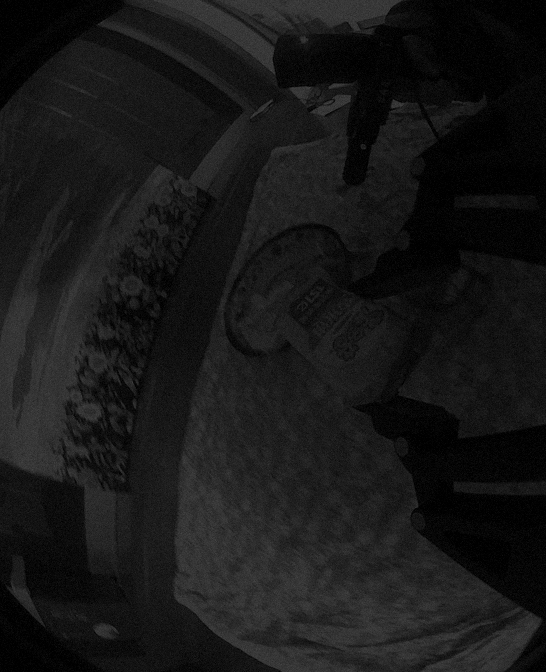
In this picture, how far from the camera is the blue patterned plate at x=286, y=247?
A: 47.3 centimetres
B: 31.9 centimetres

B

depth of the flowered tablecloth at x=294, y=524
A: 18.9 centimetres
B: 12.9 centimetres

A

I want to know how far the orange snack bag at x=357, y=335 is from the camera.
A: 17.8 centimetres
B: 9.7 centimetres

B

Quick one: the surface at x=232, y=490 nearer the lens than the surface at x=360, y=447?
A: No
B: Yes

A

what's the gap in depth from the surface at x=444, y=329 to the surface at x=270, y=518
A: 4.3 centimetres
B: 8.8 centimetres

A

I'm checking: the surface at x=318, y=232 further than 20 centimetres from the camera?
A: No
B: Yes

B

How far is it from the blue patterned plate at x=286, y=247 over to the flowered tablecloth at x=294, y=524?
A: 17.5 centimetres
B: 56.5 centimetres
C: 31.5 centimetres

C

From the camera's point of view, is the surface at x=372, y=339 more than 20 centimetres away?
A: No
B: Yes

A

